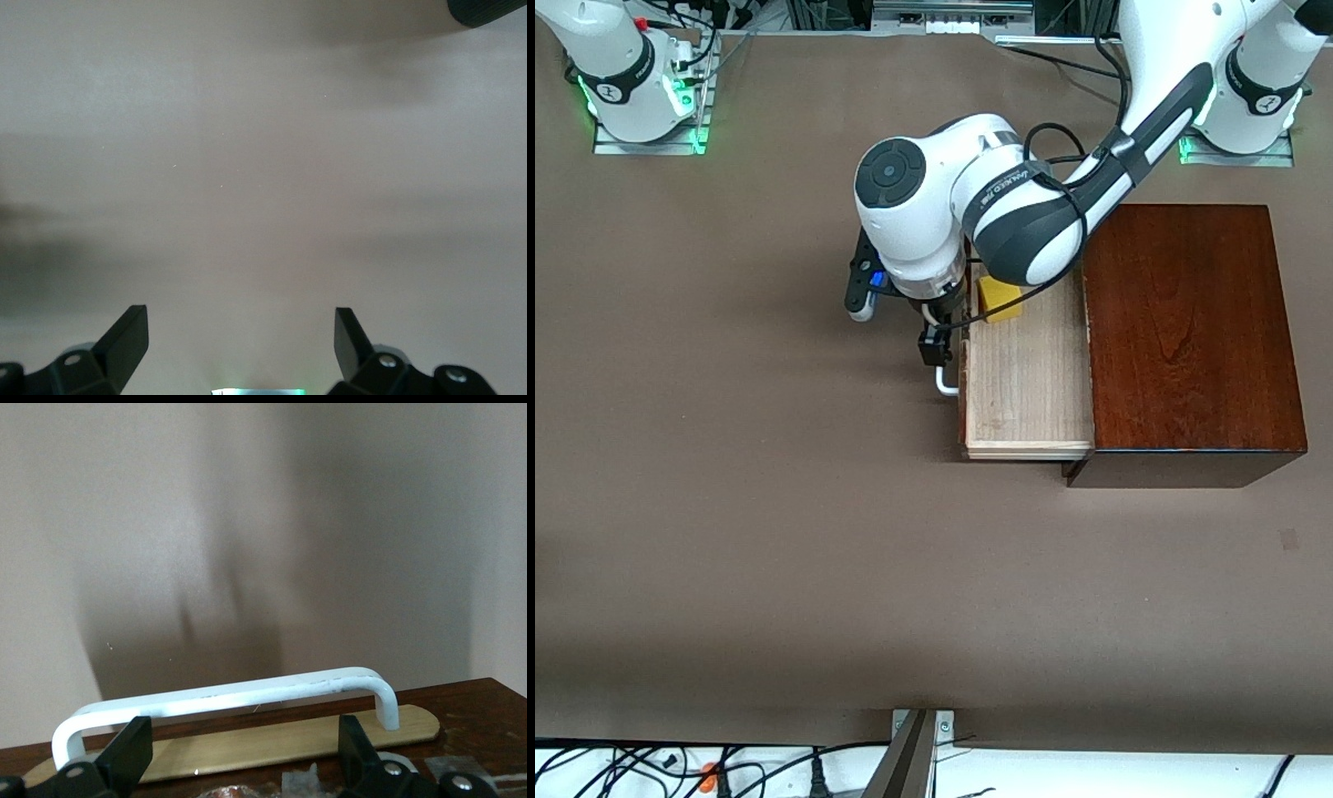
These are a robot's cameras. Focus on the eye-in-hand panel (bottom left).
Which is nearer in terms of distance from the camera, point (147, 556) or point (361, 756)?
point (361, 756)

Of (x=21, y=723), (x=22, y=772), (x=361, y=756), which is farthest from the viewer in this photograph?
(x=21, y=723)

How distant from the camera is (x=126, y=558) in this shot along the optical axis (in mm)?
272

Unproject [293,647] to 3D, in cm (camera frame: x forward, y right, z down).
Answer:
(29.9, 2.6, 4.1)

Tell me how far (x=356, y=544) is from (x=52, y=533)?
257 mm

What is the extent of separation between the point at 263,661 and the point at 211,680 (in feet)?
0.176

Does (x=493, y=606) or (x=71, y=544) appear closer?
(x=71, y=544)

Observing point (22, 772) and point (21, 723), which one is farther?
point (21, 723)

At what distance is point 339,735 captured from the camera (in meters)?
0.147

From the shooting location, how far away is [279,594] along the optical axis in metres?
0.286

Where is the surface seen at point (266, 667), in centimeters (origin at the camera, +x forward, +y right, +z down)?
(30.3, 0.0, 6.0)

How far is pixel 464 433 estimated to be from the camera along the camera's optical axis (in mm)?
258

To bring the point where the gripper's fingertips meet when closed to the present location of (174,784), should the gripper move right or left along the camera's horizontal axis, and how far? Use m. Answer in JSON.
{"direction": "left", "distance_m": 0.032}

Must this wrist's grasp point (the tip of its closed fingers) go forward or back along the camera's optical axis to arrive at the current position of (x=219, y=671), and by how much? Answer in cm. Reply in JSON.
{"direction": "forward", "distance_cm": 13.8}

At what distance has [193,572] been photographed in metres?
0.278

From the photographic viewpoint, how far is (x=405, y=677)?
312 mm

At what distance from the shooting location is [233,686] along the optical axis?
160 mm

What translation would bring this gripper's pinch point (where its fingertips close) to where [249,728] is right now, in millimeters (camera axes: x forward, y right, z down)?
(7, 2, 5)

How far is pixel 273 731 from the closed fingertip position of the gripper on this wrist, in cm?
1.5

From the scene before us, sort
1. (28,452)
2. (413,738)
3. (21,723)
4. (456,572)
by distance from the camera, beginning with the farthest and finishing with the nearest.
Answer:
(21,723), (456,572), (28,452), (413,738)

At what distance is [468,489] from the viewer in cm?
26.9

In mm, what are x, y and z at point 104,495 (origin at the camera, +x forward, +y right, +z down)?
(259, -132, -89)

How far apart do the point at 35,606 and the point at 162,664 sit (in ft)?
0.400

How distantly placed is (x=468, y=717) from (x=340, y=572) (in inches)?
5.89

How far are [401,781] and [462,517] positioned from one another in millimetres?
254

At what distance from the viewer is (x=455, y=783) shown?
0.096m

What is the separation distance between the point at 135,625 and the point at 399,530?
9.79 inches
